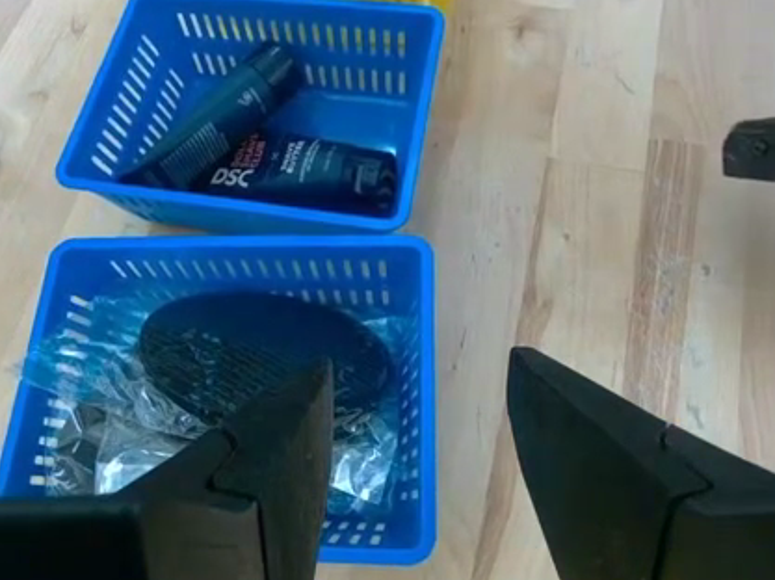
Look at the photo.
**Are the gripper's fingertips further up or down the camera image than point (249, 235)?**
In the camera image, the gripper's fingertips appear further down.

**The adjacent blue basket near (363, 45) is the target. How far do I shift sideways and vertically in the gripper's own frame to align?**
The alignment correction needed for the adjacent blue basket near (363, 45) in gripper coordinates is 1.0 centimeters left and 5.6 centimeters up.

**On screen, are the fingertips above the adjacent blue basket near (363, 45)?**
No.

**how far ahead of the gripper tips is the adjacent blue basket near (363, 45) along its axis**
The adjacent blue basket near (363, 45) is 21.4 centimeters ahead.

